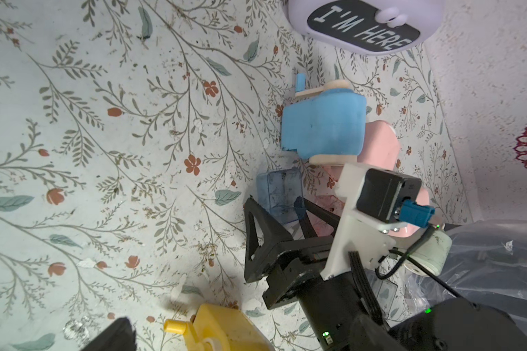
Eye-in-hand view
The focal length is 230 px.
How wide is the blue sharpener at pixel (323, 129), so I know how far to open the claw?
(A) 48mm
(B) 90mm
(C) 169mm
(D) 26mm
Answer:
B
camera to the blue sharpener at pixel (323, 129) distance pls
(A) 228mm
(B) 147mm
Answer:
A
